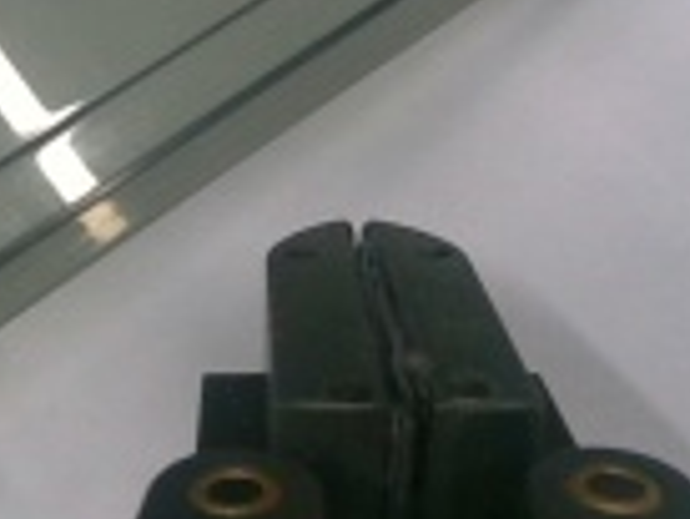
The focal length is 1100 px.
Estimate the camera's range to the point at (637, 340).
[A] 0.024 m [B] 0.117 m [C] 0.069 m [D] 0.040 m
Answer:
[B] 0.117 m
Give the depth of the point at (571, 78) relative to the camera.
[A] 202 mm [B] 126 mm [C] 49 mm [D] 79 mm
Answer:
[B] 126 mm
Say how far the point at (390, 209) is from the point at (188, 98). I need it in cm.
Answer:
2.6 cm.
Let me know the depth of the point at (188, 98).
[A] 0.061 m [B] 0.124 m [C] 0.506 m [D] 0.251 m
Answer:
[B] 0.124 m
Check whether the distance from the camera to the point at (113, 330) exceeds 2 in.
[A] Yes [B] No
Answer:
[A] Yes
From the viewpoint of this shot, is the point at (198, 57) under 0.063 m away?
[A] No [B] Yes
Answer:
[A] No
